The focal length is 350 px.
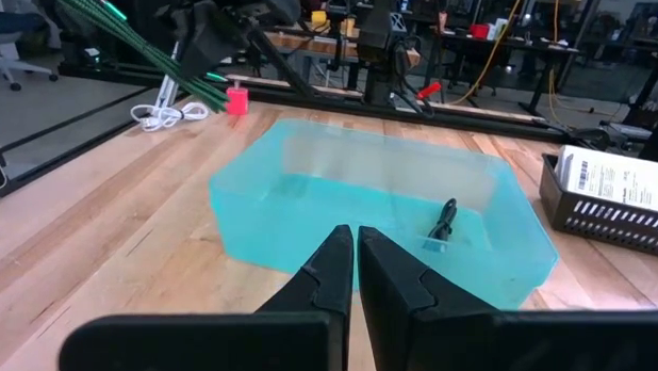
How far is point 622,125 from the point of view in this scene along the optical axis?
341.2cm

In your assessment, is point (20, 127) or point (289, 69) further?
point (20, 127)

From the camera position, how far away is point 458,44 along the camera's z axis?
141.30 inches

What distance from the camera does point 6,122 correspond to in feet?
7.77

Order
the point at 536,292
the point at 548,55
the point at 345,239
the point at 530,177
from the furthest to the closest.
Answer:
the point at 548,55 > the point at 530,177 > the point at 536,292 > the point at 345,239

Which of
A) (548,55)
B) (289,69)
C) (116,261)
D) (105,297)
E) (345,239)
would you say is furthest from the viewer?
(548,55)

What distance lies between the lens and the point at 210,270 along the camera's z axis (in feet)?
0.90

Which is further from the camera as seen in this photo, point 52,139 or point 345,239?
point 52,139

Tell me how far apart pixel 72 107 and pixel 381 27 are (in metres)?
3.04

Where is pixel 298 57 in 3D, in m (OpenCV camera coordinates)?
(-0.142, -0.599, 1.617)

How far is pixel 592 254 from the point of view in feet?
1.15

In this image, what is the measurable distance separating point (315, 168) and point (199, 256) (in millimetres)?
194

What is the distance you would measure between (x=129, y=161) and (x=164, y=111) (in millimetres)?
135

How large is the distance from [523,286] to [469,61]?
3.91 meters

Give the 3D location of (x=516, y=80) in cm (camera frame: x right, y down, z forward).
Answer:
(202.4, -113.0, 371.7)

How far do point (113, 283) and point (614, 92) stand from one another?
4.78m

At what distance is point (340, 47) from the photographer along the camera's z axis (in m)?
1.55

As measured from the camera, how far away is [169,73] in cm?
33.5

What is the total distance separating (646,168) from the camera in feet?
1.27

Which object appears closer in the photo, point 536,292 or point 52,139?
point 536,292

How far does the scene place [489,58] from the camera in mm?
3631

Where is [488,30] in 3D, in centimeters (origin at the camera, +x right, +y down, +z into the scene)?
(160.1, -155.9, 346.7)

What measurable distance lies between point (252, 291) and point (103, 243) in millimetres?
136
